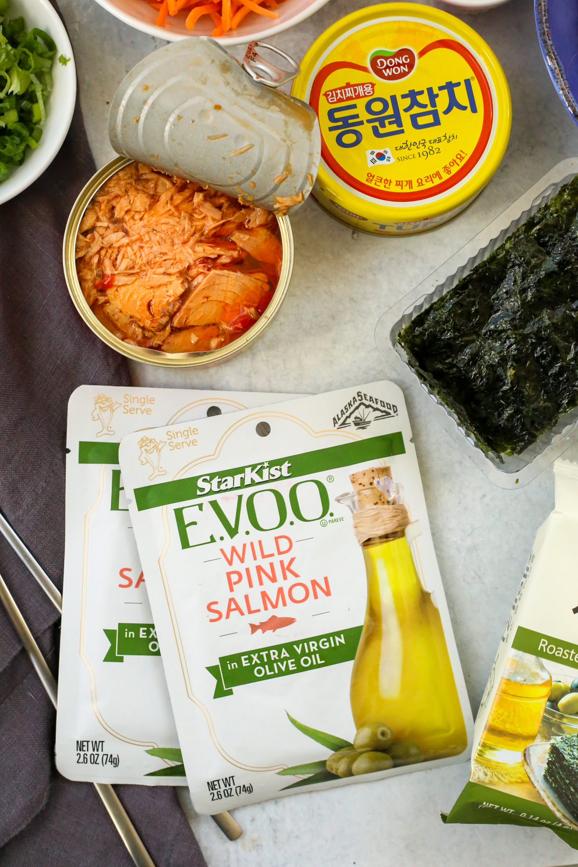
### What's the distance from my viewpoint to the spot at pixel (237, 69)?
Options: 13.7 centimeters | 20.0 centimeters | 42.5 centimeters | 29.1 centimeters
29.1 centimeters

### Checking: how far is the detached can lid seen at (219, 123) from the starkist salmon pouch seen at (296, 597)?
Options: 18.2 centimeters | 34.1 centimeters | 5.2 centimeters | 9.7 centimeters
18.2 centimeters

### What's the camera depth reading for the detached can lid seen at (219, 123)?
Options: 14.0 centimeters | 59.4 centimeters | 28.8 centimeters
28.8 centimeters

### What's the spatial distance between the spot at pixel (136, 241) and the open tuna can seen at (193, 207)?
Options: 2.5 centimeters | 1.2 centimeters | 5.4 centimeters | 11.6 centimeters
2.5 centimeters

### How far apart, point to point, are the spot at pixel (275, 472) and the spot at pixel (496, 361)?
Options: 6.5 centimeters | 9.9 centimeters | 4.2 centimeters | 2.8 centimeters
9.9 centimeters

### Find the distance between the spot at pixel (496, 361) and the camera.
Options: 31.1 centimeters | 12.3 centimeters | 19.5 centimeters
31.1 centimeters

